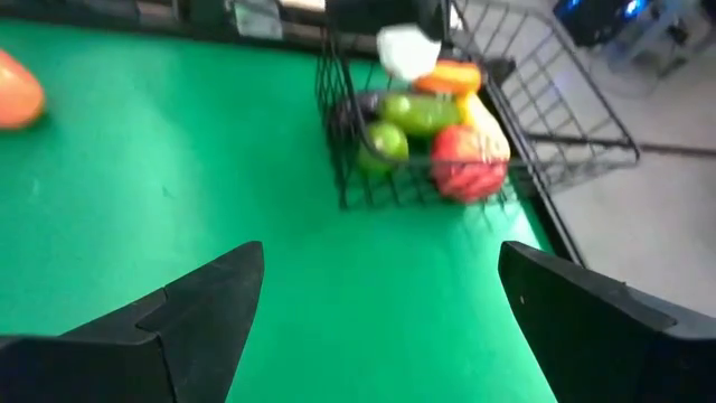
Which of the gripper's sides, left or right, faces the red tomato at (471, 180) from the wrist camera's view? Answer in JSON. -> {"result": "right"}
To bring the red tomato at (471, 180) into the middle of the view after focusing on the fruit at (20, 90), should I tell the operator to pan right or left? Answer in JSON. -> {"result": "right"}
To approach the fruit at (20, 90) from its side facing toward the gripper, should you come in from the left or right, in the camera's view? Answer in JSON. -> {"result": "right"}
